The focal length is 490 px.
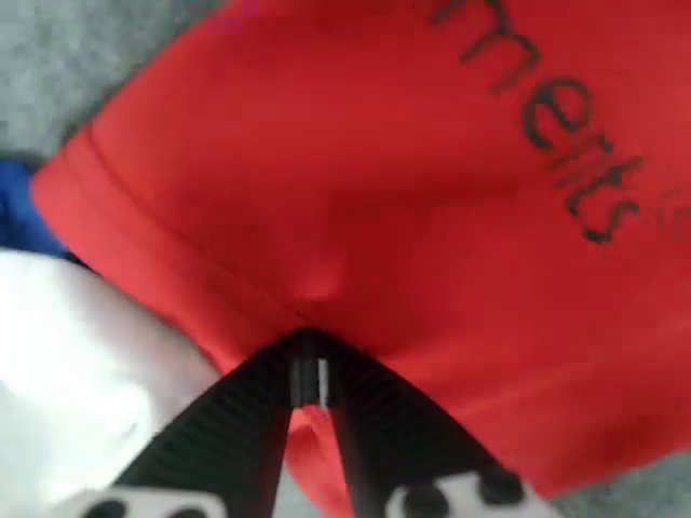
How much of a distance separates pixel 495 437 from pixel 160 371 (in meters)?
0.084

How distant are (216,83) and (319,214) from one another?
0.033 metres

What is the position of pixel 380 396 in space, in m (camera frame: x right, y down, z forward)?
(0.008, 0.028, 0.101)

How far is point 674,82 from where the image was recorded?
0.315 feet

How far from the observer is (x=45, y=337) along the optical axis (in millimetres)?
105

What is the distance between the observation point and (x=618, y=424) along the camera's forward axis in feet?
0.408

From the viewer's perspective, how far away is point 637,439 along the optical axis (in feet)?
0.412

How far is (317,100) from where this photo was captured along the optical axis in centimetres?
9.7

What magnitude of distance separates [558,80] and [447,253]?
0.041 m

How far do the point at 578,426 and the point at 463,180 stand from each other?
72mm

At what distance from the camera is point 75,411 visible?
0.115 m

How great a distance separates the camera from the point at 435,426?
0.093 meters

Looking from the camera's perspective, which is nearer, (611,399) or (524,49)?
(524,49)

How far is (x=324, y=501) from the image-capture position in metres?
0.135

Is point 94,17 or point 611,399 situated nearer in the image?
point 94,17

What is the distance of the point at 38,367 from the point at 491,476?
0.319 feet

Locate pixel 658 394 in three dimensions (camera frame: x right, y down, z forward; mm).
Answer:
(77, 33, 120)

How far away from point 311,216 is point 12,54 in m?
0.066

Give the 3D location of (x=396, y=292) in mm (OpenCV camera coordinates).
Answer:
(12, 7, 112)

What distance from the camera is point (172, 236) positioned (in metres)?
0.104

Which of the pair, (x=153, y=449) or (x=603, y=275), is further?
(x=603, y=275)
